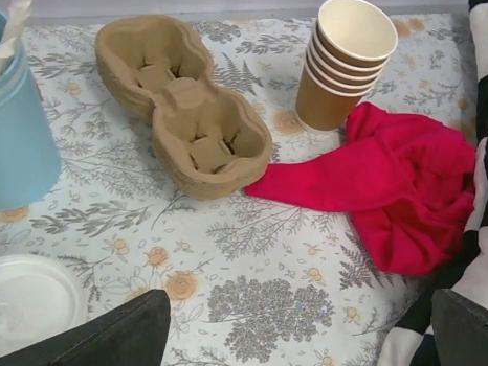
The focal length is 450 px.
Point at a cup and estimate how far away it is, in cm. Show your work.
Pixel: (354, 27)
Edge pixels: (318, 13), (392, 50)
Size in pixels = sqrt((392 - 318)^2 + (50 - 13)^2) = 83 px
True size ≈ 8.7 cm
Depth = focal length * true size / size in pixels = 450 * 8.7 / 83 = 47.2 cm
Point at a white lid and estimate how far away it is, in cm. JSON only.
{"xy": [18, 302], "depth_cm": 37.1}
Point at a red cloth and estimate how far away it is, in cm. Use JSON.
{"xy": [394, 179], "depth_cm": 52.9}
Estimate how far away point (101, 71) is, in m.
0.456
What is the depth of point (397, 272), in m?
0.499
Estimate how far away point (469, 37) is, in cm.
76.4
